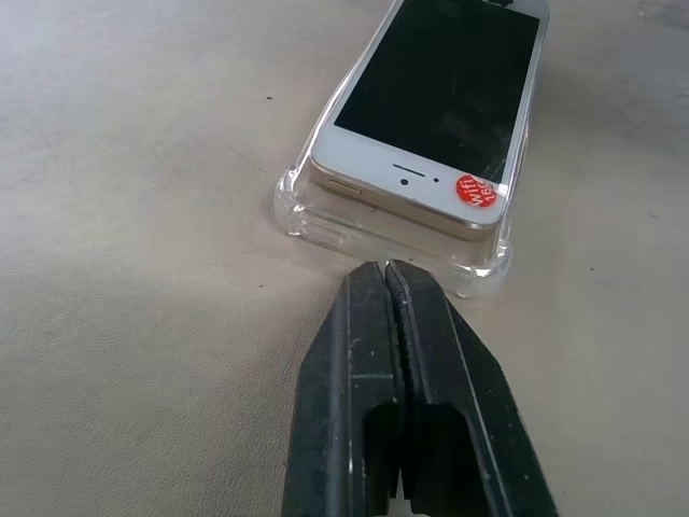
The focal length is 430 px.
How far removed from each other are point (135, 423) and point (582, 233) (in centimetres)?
12.3

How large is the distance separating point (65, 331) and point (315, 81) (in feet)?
0.348

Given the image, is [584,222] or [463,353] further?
[584,222]

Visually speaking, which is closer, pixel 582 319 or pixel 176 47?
pixel 582 319

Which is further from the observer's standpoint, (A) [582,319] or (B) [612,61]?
(B) [612,61]

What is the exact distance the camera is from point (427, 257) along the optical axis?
0.110 meters

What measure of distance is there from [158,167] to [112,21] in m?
0.077

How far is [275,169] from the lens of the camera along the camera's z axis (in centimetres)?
12.2

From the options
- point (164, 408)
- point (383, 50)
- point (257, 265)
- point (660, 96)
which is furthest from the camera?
point (660, 96)

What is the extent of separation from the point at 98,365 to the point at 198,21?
5.15 inches

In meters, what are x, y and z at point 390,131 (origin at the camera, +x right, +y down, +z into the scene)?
(0.013, -0.036, 0.120)

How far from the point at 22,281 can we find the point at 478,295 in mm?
108

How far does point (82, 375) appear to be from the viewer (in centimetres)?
8.7

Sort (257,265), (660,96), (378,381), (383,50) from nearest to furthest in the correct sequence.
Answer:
(378,381) → (257,265) → (383,50) → (660,96)

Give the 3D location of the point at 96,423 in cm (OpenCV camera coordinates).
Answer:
(-4.8, 3.2, 8.2)

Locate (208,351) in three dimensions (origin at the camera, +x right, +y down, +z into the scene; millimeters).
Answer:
(-30, 20, 92)

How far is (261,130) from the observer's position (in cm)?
12.9

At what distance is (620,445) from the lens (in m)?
0.091

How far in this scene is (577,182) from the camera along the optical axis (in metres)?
0.132

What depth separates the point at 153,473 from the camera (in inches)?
3.09

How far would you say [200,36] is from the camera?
0.152 m

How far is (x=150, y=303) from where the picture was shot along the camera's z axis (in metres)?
0.097

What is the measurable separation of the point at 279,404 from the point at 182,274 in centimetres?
3.9
